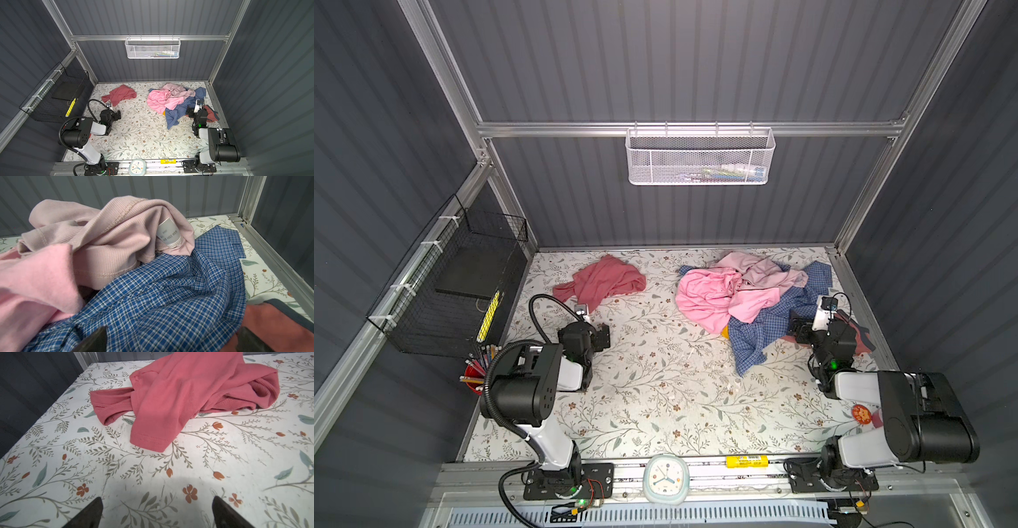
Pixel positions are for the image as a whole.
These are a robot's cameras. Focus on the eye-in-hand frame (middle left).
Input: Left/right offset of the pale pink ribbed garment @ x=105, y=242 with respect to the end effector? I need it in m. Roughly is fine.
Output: 0.07 m left
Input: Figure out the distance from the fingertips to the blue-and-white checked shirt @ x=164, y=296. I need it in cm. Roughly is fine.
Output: About 7 cm
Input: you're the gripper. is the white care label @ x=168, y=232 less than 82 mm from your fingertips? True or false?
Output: False
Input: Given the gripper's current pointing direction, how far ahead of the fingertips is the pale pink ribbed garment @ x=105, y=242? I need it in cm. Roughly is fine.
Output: About 7 cm
